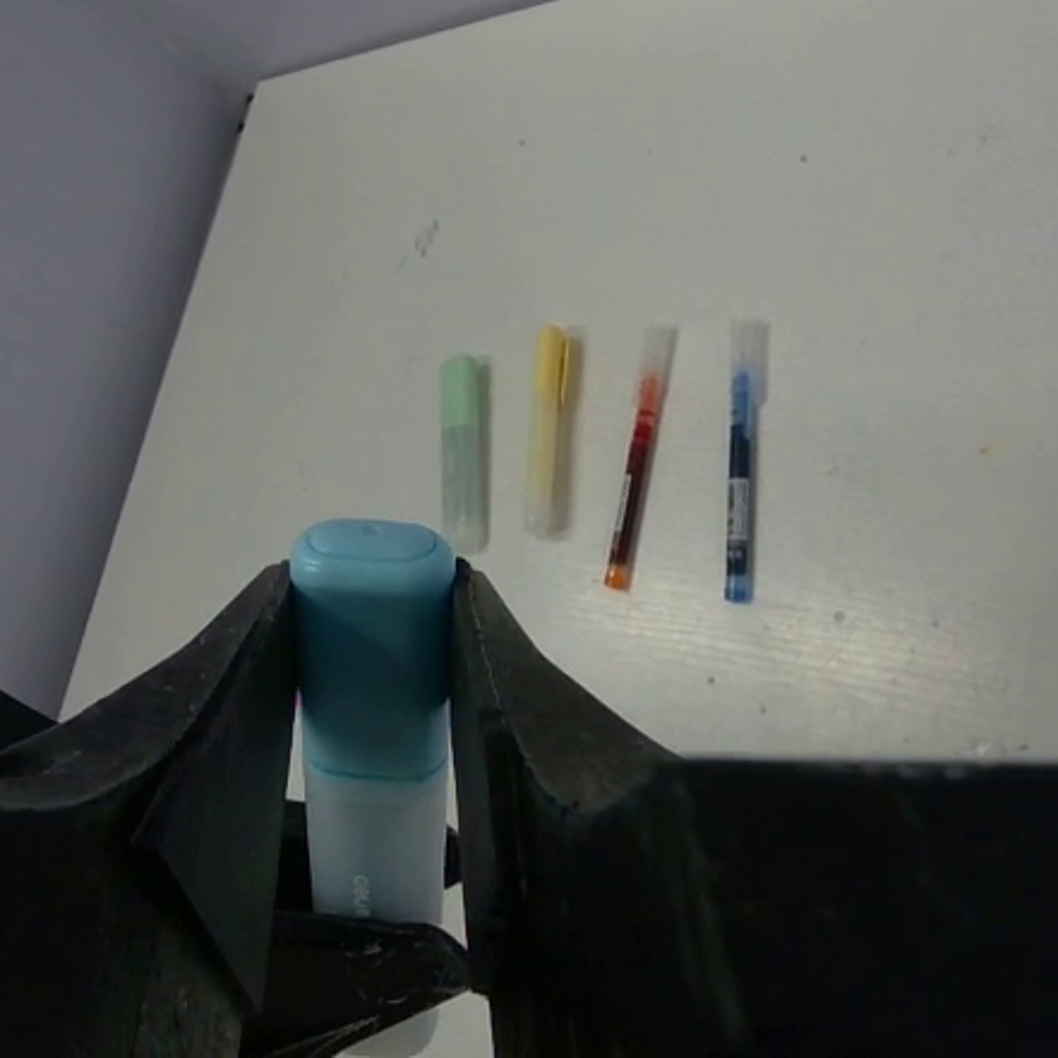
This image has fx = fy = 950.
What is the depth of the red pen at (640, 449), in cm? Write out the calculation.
Actual size ≈ 14.3 cm
Edges: (617, 589), (662, 327)
Apparent size = √((662 - 617)² + (589 - 327)²) = 266 px
Depth = focal length × actual size / apparent size = 950 × 14.3 / 266 = 51.1 cm
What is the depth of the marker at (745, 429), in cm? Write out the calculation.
Actual size ≈ 14.2 cm
Edges: (739, 603), (750, 322)
Apparent size = √((750 - 739)² + (603 - 322)²) = 281 px
Depth = focal length × actual size / apparent size = 950 × 14.2 / 281 = 48.0 cm
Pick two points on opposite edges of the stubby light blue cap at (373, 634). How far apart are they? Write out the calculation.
Actual size ≈ 4.1 cm
Edges: (373, 521), (373, 778)
Apparent size = 778 - 521 = 257 px
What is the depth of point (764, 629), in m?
0.428
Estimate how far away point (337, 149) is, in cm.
72.6
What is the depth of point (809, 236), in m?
0.469
